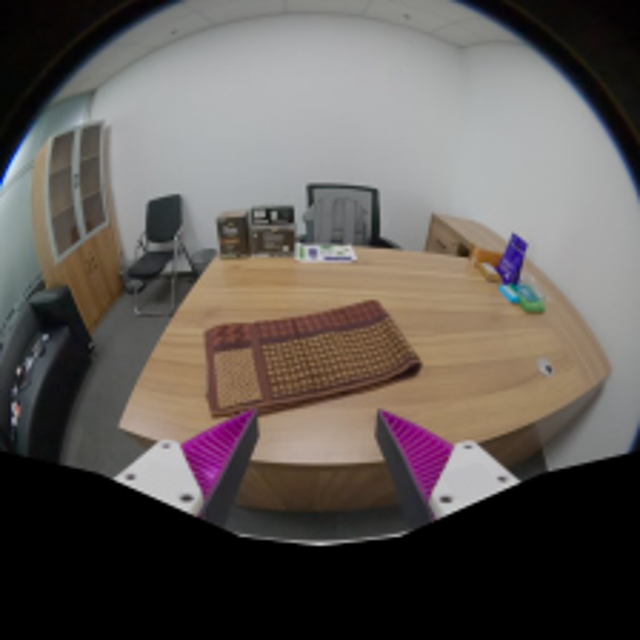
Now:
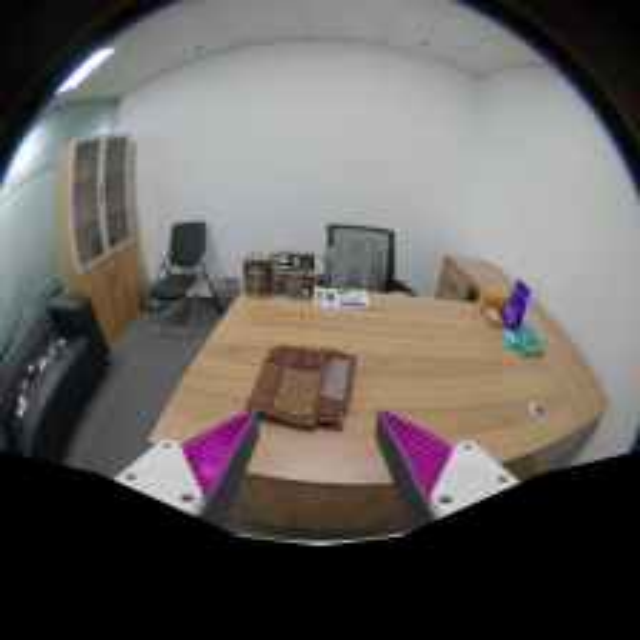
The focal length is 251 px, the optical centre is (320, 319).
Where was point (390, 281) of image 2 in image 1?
[375, 238]
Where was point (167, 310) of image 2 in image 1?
[147, 289]
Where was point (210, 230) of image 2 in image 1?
[185, 202]
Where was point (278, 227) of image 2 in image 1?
[255, 192]
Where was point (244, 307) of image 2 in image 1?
[219, 268]
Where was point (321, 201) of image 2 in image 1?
[299, 163]
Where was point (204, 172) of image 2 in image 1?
[177, 145]
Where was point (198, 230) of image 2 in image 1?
[173, 203]
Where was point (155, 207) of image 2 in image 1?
[130, 186]
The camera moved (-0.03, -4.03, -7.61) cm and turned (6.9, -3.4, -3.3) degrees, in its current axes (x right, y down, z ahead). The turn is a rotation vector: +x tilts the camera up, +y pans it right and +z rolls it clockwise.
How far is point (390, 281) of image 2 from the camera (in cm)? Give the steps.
In image 1: (375, 238)
Lens distortion: small
Corrected for the turn = (375, 238) rotated by (-6.9, 3.4, 3.3) degrees = (393, 273)
Disparity in y = 273 - 281 = -8 px, too small to triangulate
Depth by eye ≈ 146.3 cm
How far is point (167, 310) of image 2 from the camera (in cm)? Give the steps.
In image 1: (147, 289)
Lens distortion: too large to triangulate
Depth by eye ≈ 212.5 cm
